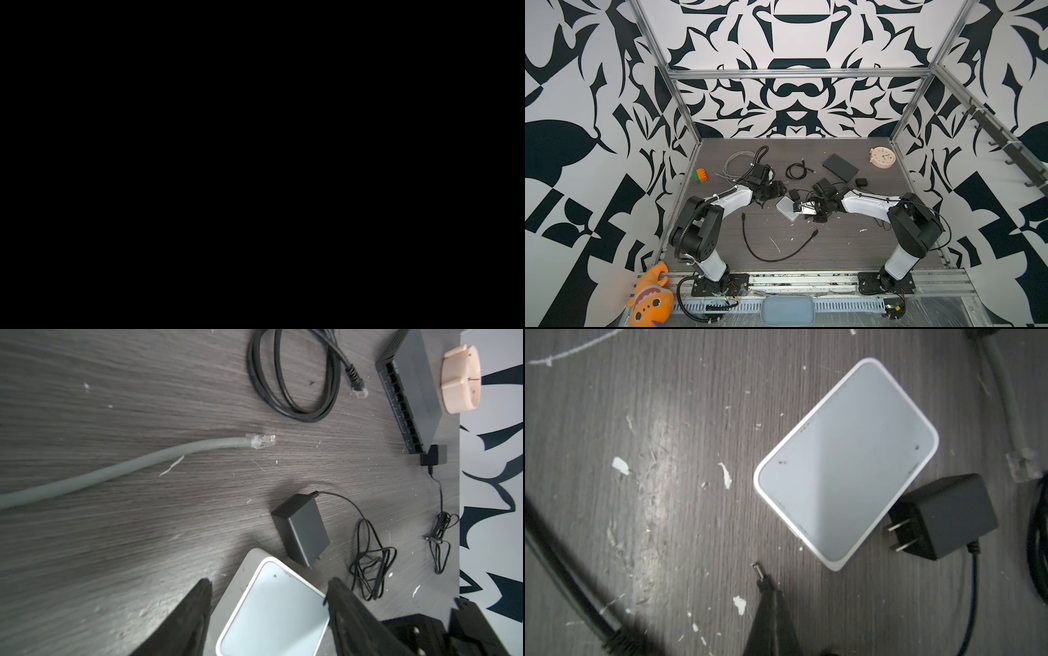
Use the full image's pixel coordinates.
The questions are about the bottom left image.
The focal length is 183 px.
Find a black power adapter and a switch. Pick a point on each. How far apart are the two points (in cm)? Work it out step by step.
Black power adapter: pixel (301, 529), depth ≈ 15.2 cm
Switch: pixel (413, 388), depth ≈ 26.6 cm
Offset across the image ≈ 24.7 cm
Depth offset = 26.6 - 15.2 = 11.4 cm
Total distance = √(offset across the image² + depth offset²) = √(24.7² + 11.4²) = 27.2 cm
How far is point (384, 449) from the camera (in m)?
0.27
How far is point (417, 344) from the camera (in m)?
0.27
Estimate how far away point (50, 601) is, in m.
0.09
